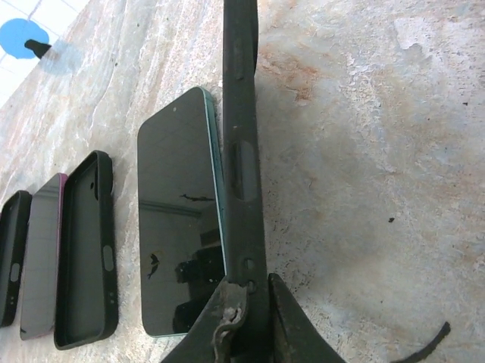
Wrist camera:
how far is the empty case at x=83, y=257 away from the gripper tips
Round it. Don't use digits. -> Twenty centimetres.
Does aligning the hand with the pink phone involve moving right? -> No.
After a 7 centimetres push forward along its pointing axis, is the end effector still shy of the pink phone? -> Yes.
